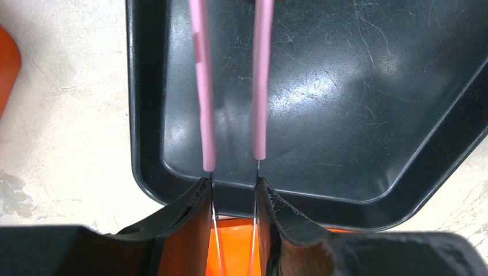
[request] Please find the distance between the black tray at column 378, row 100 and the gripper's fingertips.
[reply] 4.8in
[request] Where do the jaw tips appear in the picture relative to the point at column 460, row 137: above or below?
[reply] below
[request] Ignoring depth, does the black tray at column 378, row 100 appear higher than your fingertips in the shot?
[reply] yes
